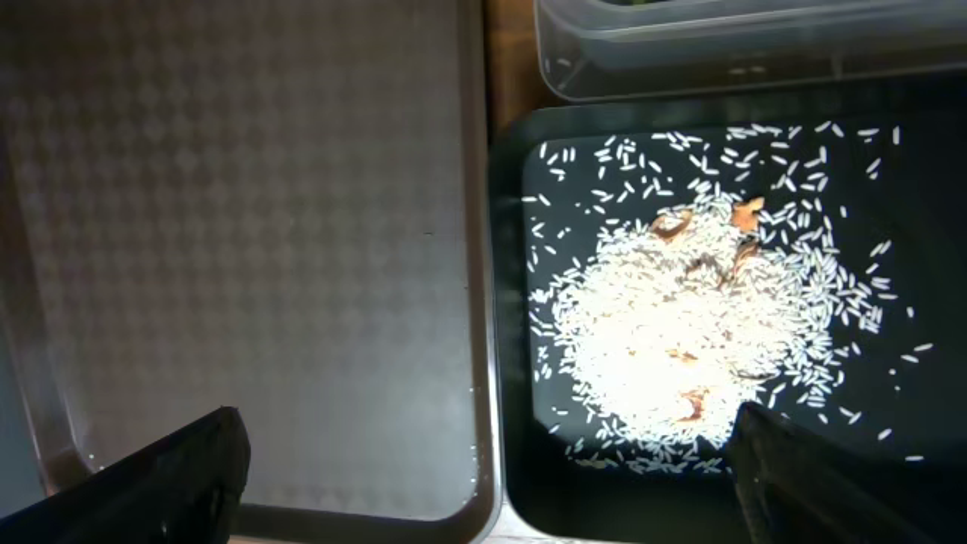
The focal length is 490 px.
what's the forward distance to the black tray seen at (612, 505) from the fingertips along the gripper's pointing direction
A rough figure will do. 10 cm.
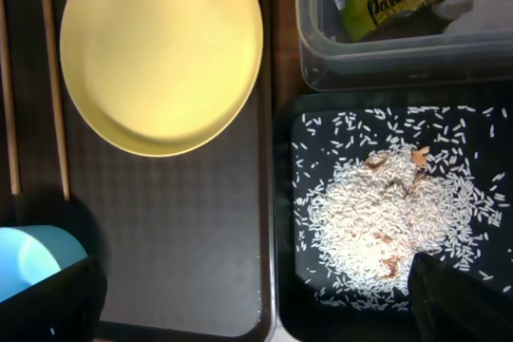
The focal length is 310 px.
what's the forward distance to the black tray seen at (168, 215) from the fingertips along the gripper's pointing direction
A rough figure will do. 18 cm.
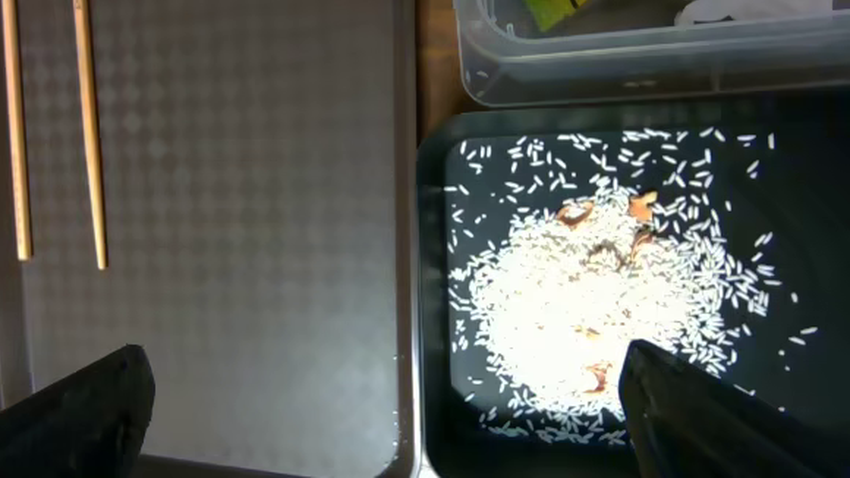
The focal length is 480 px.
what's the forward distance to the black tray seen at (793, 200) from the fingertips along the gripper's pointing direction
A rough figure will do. 13 cm.
